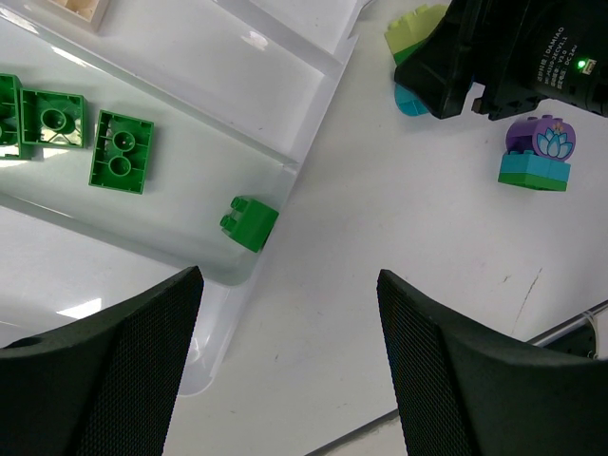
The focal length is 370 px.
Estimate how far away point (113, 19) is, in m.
0.24
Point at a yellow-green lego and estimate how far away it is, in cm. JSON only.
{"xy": [412, 28], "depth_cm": 30.0}
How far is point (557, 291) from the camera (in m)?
0.45
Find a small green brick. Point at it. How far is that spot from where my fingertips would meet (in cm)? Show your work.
Where the fingertips would meet: at (288, 274), depth: about 14.9 cm
Small green brick: at (248, 225), depth: about 25.5 cm
Forward = object depth - fingertip depth = 25.5 - 14.9 = 10.6 cm
Right of the fingertips: about -3.1 cm
Down from the fingertips: about -2.1 cm
Straight-line distance = sqrt(forward^2 + right^2 + down^2) = sqrt(10.6^2 + (-3.1)^2 + (-2.1)^2) = 11.2 cm
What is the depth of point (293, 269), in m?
0.32
